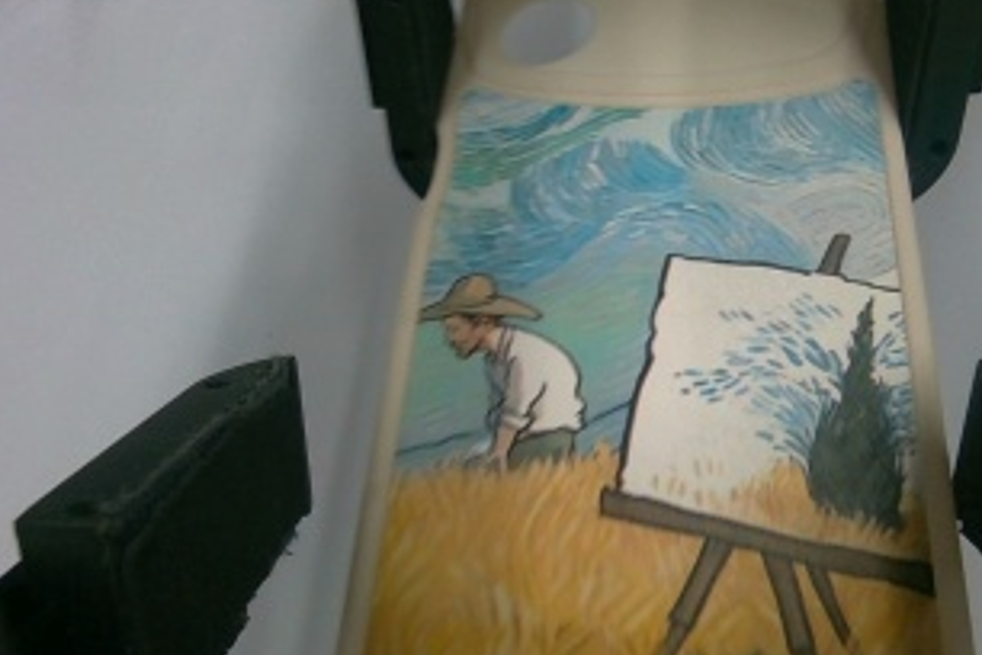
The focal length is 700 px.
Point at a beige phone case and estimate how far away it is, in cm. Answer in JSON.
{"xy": [659, 553], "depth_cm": 9.1}
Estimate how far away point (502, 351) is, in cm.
10.4
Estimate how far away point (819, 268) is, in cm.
10.5
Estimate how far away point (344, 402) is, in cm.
21.5
